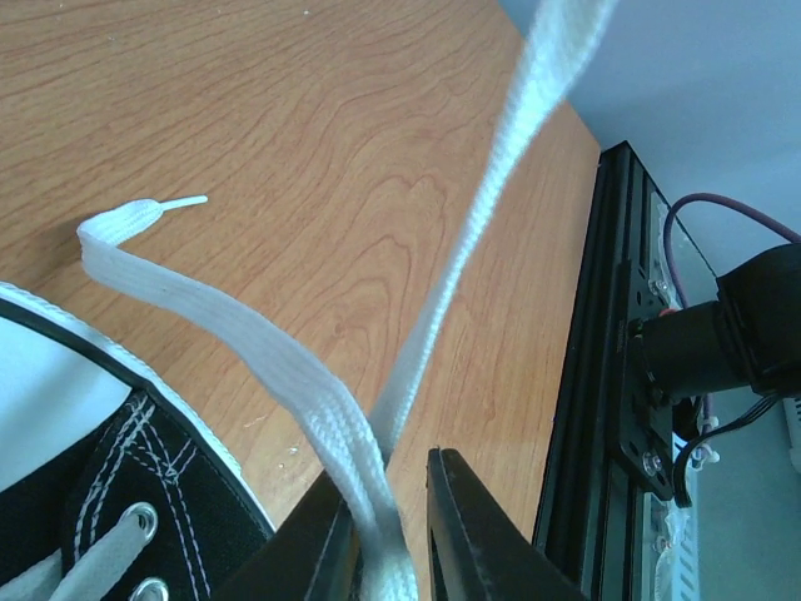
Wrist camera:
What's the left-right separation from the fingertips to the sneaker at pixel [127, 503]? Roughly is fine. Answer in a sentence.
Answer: The horizontal offset in the image from the tool tip to the sneaker at pixel [127, 503] is 6 cm left.
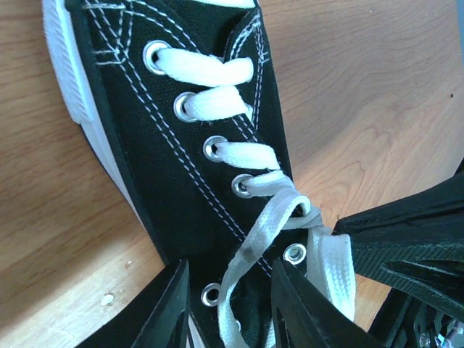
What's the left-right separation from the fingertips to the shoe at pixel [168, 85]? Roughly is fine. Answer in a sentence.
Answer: The horizontal offset in the image from the tool tip to the shoe at pixel [168, 85] is 2 cm left.
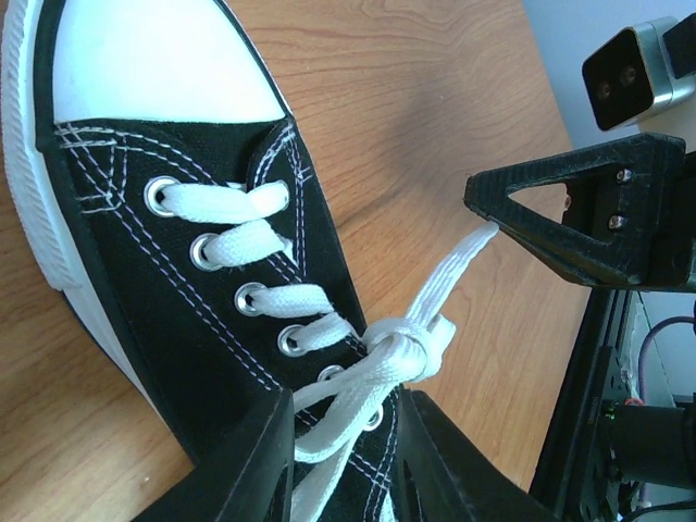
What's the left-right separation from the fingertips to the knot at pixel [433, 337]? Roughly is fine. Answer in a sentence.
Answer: The horizontal offset in the image from the tool tip to the knot at pixel [433, 337] is 3 cm right.
